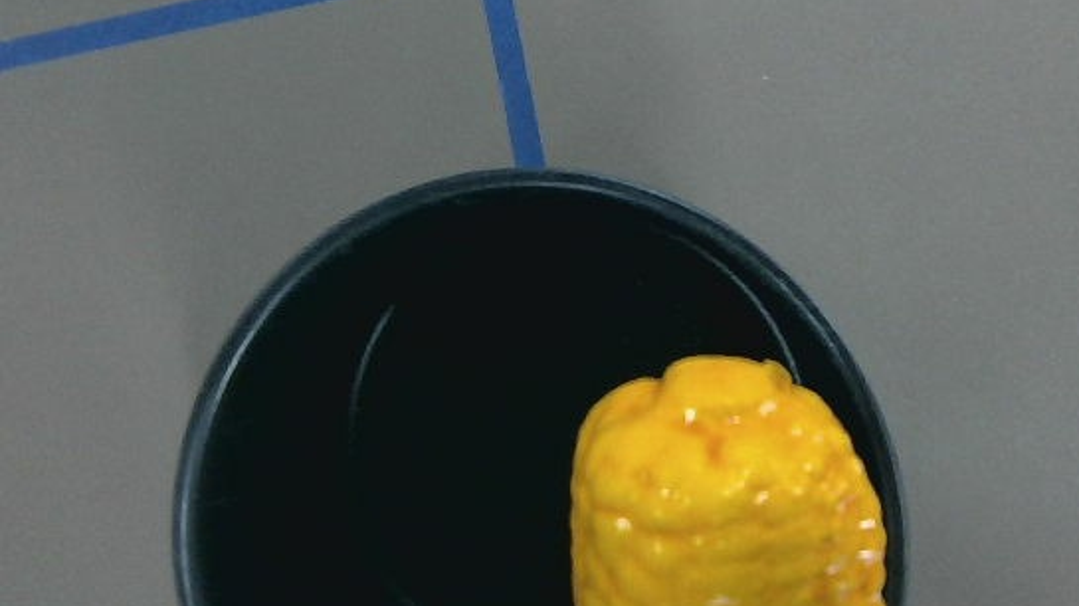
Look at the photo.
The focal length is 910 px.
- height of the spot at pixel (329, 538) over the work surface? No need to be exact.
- 26 mm
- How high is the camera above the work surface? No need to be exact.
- 300 mm
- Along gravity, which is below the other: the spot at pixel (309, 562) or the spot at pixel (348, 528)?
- the spot at pixel (348, 528)
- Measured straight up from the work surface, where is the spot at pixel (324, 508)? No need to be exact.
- 25 mm
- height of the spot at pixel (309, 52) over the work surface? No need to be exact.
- 0 mm
